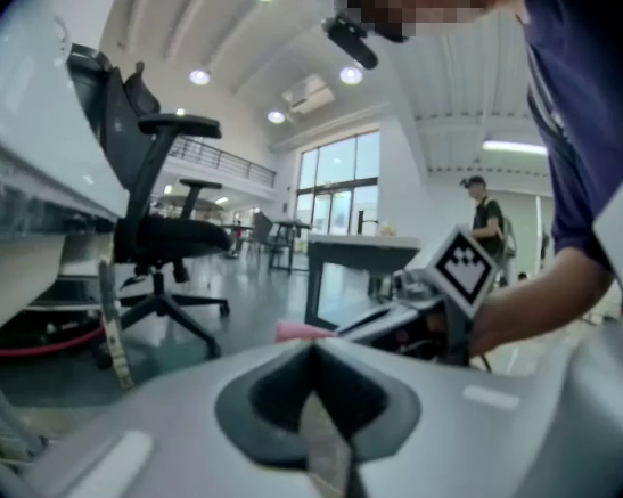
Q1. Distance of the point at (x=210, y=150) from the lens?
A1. 480.9 centimetres.

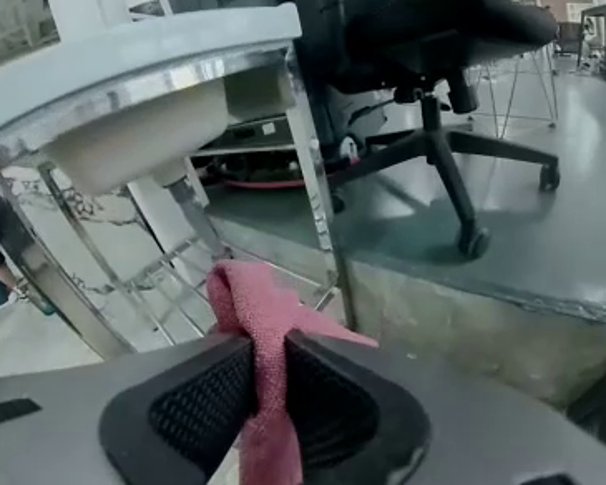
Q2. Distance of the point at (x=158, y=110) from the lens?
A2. 25.6 centimetres.

